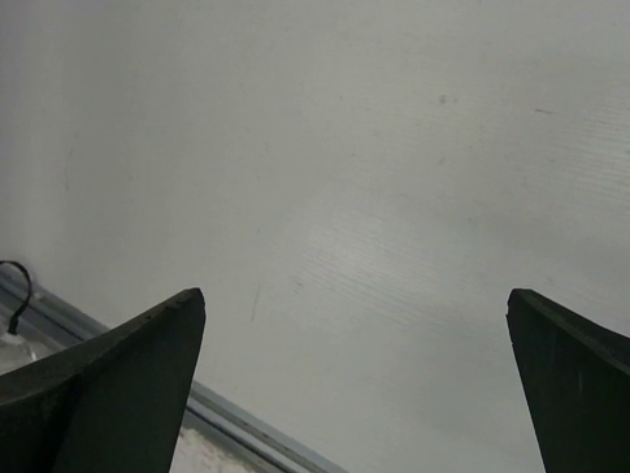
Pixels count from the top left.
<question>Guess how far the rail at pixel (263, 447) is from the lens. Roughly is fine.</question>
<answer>around 41cm</answer>
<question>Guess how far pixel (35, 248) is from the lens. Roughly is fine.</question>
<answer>around 57cm</answer>
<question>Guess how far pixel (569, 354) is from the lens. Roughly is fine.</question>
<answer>around 10cm</answer>
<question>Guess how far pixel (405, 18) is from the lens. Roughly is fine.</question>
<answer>around 33cm</answer>
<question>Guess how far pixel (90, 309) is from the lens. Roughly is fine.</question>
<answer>around 52cm</answer>
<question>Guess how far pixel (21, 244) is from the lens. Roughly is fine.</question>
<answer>around 58cm</answer>
